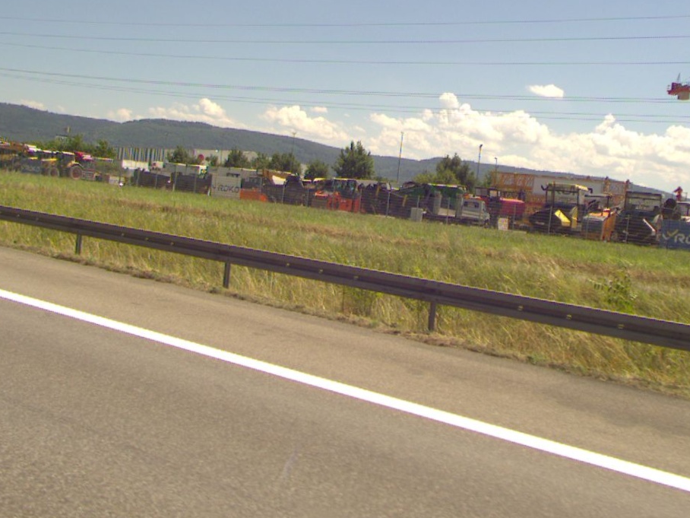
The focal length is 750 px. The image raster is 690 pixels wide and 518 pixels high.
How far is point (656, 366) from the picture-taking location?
10929 millimetres

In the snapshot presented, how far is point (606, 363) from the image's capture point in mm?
11098

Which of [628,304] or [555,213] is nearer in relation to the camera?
[628,304]

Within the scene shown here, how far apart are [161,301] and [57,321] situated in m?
2.41

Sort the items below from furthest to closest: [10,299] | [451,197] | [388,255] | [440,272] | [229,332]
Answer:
[451,197]
[388,255]
[440,272]
[10,299]
[229,332]

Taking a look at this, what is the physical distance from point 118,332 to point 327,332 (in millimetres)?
2621

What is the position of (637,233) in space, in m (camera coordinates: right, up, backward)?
(20.33, 1.66, -50.92)

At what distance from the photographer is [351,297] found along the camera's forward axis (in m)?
13.6

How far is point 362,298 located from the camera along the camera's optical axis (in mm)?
13079

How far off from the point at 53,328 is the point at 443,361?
13.8ft

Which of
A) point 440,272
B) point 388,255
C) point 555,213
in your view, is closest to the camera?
point 440,272

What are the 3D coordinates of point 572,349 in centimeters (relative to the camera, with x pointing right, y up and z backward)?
(355, -135, -1155)

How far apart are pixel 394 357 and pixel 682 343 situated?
341 centimetres

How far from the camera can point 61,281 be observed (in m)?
11.6

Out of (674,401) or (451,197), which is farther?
(451,197)

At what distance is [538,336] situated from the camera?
12.0 metres

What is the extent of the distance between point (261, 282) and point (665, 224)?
35.8 m

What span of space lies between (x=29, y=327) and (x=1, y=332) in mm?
435

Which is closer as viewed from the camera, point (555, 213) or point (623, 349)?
point (623, 349)

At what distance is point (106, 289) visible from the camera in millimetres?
11243

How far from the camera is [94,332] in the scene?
792 cm

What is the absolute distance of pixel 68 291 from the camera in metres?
10.5

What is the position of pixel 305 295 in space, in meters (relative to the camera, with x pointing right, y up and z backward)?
(-0.74, -0.67, -14.82)
